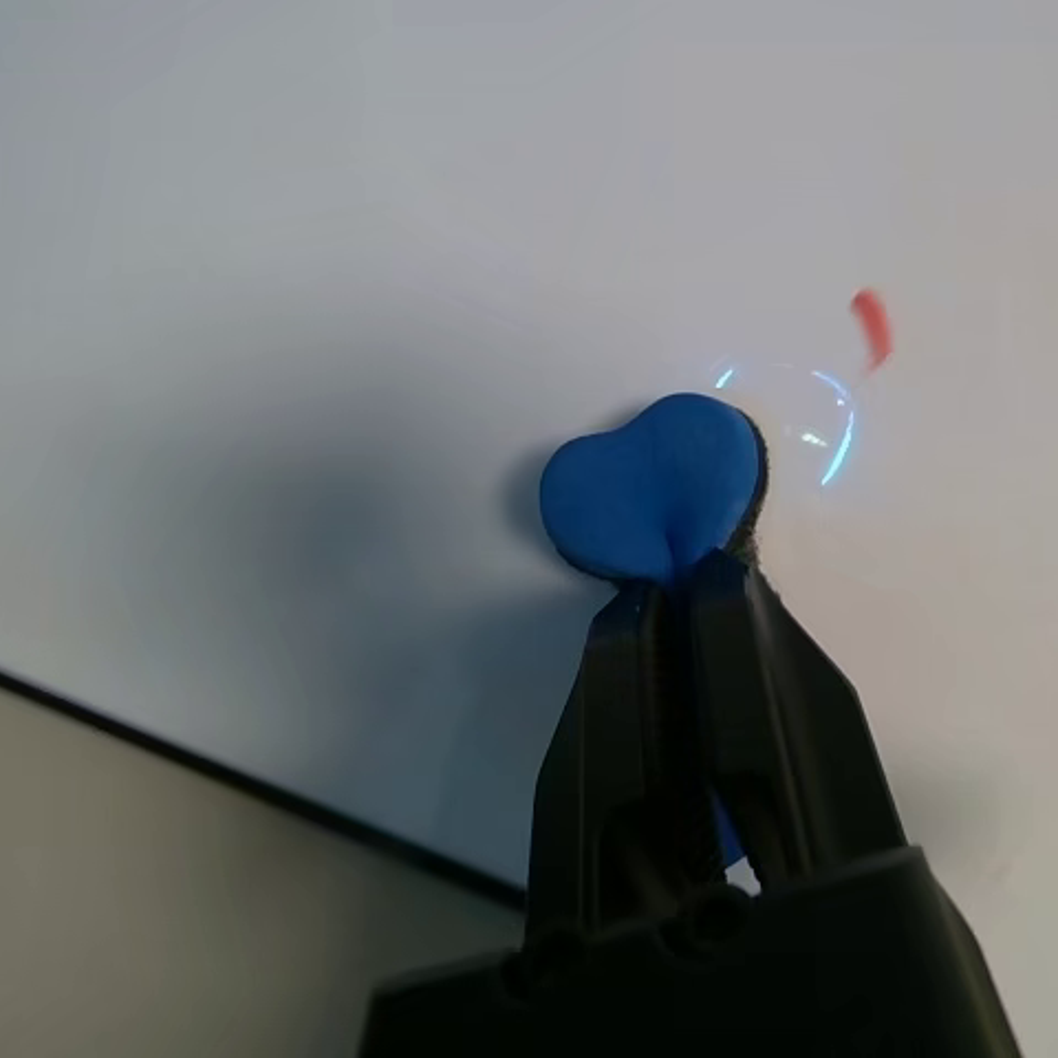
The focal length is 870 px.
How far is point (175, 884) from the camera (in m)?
0.178
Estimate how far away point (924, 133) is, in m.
0.146
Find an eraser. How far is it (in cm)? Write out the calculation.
Location: (646, 486)
Edge pixels: (554, 543), (763, 444)
Apparent span = sqrt((763 - 554)^2 + (543 - 444)^2) = 231 px
Real span: about 3.5 cm
Depth = focal length * real span / apparent span = 870 * 3.5 / 231 = 13.2 cm
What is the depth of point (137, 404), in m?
0.169
